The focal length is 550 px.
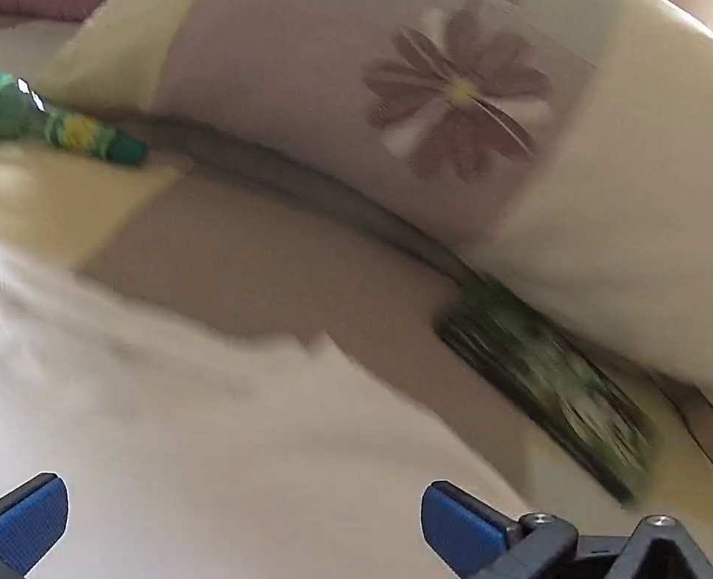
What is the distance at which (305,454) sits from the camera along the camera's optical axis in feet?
0.674

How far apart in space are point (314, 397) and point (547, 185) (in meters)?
0.188

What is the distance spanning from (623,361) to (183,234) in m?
0.294

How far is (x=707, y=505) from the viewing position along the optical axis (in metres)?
0.292

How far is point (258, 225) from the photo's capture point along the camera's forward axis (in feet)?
1.072

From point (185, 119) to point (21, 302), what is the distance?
0.196 m

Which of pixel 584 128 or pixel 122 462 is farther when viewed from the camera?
pixel 584 128

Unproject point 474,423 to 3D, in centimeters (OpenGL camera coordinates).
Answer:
(6.0, -6.4, -26.6)

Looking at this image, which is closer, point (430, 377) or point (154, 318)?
point (154, 318)

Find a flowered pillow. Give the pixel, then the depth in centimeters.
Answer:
[451,90], 30.8 centimeters

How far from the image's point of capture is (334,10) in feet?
1.011

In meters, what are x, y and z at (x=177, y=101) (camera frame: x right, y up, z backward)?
(-0.115, 0.131, -0.348)

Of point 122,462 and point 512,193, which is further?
point 512,193

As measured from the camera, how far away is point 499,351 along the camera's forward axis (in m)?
0.303

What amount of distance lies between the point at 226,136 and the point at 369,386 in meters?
0.214

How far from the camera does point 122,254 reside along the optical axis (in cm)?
26.1

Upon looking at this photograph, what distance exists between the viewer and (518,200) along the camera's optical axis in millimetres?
316

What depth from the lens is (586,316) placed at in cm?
33.5
